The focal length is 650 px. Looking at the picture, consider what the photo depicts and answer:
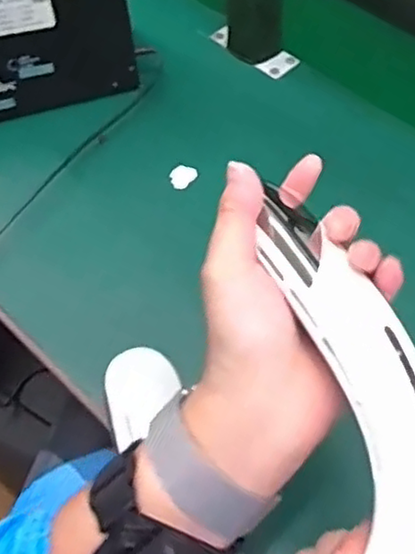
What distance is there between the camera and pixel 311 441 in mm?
315

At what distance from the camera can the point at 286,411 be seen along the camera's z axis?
306 millimetres

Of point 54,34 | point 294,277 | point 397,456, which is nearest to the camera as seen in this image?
point 397,456

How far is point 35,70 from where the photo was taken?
1.964ft

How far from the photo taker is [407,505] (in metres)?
0.287

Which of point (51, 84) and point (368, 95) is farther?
point (368, 95)

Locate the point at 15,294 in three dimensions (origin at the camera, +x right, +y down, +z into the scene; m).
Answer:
(-0.170, 0.011, 0.619)

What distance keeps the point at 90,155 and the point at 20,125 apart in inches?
3.19

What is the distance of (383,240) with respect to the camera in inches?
33.21

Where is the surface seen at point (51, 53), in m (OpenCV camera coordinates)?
(-0.143, -0.207, 0.589)

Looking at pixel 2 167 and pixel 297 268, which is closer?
pixel 297 268

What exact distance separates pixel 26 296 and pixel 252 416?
1.208ft

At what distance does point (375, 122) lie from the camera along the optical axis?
2.709 feet

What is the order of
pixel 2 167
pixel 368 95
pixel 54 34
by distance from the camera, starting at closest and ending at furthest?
1. pixel 54 34
2. pixel 2 167
3. pixel 368 95

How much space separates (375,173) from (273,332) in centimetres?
59.2

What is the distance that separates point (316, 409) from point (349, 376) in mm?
28

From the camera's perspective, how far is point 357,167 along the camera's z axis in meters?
0.850

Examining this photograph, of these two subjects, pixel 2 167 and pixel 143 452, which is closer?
pixel 143 452

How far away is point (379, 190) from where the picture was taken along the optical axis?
842mm

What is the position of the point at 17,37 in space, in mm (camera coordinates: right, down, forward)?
(-167, -213, 567)

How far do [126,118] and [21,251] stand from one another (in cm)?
15.6

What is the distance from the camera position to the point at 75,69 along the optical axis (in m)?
0.607

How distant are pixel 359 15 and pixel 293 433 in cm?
66.0
